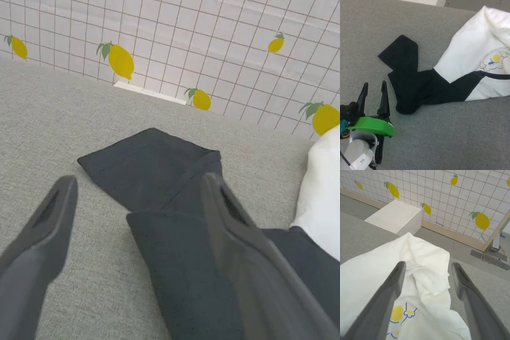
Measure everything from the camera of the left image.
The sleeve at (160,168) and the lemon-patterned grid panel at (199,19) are 618 mm apart.
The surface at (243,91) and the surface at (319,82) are 173 mm apart.
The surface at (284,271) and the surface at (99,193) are 187 mm apart.
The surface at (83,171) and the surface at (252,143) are 194 mm apart.
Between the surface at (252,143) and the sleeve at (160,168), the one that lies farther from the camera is the surface at (252,143).
